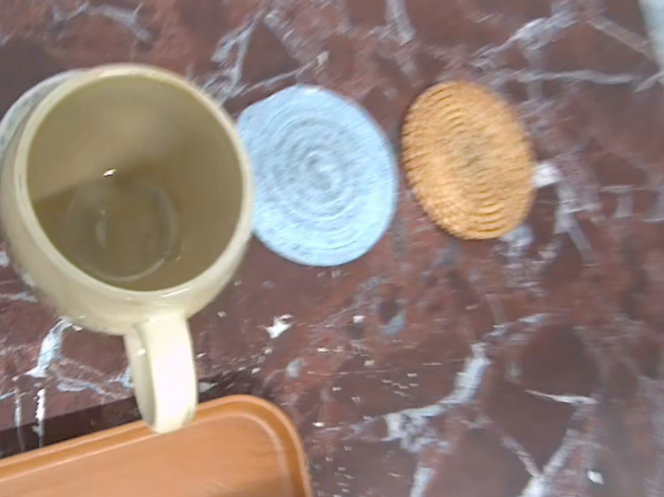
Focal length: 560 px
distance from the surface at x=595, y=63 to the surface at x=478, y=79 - 12.9 cm.
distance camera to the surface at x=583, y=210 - 43.8 cm.
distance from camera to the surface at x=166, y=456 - 27.3 cm.
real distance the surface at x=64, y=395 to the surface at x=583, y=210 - 37.5 cm.
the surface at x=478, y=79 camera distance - 41.6 cm.
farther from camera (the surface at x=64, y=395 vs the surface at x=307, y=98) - The surface at x=307, y=98.
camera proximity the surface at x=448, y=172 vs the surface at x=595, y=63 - The surface at x=448, y=172.
